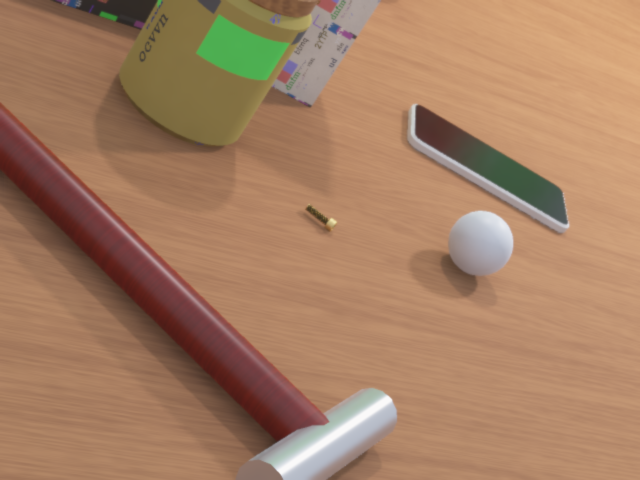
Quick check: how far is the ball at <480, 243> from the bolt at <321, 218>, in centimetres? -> 11.0cm
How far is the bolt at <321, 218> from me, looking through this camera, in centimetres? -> 84.6cm
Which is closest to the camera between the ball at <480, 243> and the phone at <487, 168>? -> the ball
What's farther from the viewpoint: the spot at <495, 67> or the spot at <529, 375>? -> the spot at <495, 67>
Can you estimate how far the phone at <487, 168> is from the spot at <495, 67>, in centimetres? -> 25.8cm
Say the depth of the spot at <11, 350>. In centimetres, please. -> 60.1cm
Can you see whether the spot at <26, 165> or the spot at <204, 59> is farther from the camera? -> the spot at <204, 59>
